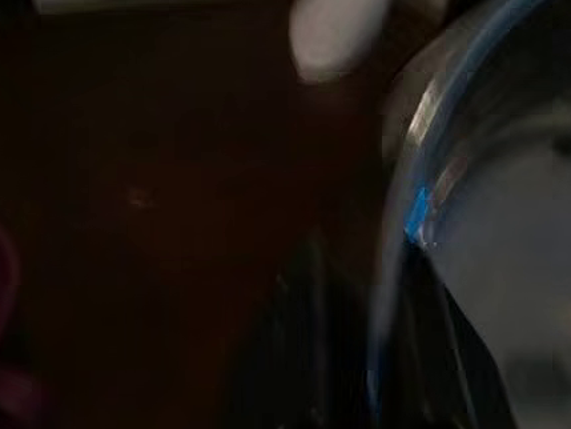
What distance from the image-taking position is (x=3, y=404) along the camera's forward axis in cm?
21.2

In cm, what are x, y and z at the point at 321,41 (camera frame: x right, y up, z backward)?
(3.0, 14.6, -45.1)

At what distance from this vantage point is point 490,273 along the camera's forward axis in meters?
0.126

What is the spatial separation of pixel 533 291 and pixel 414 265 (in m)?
0.065

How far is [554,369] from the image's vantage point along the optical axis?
0.428ft

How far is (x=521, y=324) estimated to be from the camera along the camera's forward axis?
129 millimetres

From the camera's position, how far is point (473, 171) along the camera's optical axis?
4.90 inches

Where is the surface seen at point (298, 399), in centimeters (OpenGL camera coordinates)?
(0.2, -2.2, -6.8)

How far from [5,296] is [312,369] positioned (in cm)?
19.4

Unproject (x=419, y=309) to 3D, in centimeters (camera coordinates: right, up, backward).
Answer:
(1.9, -1.3, -7.6)

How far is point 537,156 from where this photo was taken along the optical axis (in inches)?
5.06

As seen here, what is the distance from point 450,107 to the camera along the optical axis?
0.257ft

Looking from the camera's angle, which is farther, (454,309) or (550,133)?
(550,133)

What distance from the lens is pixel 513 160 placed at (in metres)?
0.127

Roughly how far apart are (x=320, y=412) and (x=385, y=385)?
0.43 inches

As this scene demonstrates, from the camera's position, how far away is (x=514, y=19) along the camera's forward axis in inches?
3.20

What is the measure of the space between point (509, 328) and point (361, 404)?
0.067 meters

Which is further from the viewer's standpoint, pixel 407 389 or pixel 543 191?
pixel 543 191

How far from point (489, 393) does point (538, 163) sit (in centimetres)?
7.7

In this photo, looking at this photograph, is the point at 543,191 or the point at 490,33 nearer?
the point at 490,33
